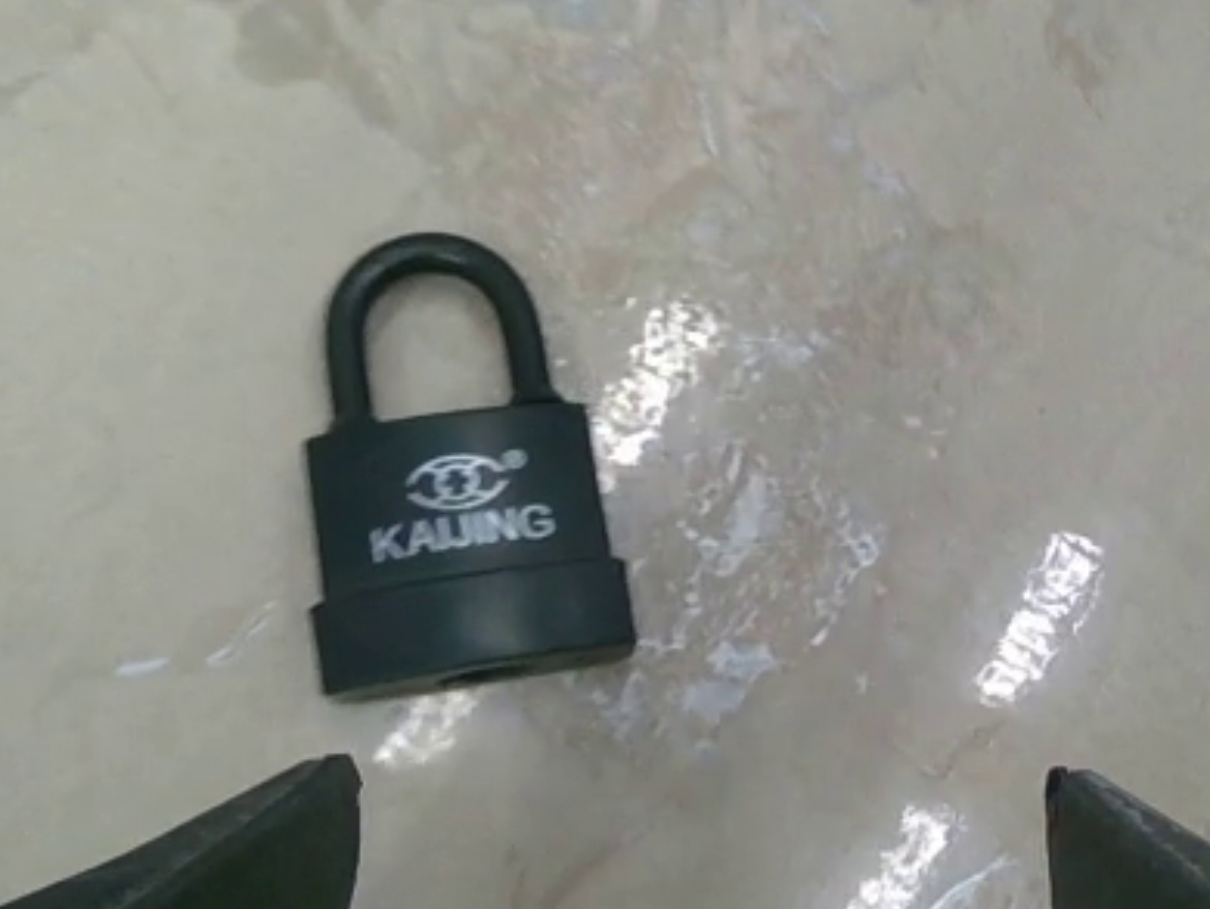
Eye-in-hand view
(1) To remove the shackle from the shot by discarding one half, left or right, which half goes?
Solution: left
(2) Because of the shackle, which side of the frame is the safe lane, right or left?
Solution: right
